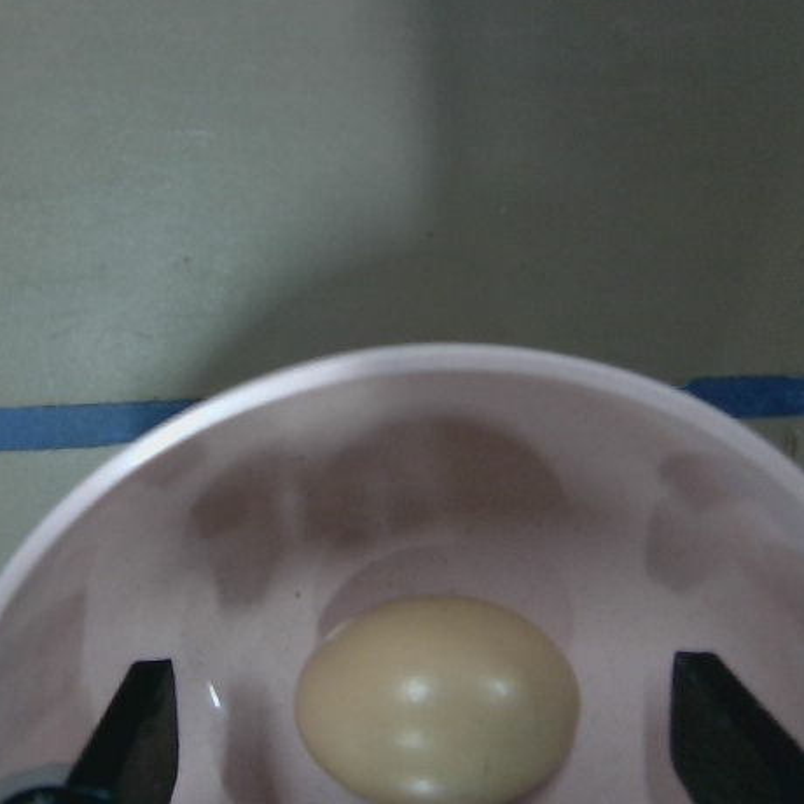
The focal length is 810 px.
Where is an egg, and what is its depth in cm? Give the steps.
Position in the image: (437, 700)
Endpoints: (296, 700), (579, 700)
Size in the image = 579 - 296 = 283 px
Real size: about 5.8 cm
Distance from the camera = focal length * real size / size in the image = 810 * 5.8 / 283 = 16.6 cm
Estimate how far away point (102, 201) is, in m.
0.167
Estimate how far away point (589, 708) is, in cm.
18.1
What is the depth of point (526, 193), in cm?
17.1
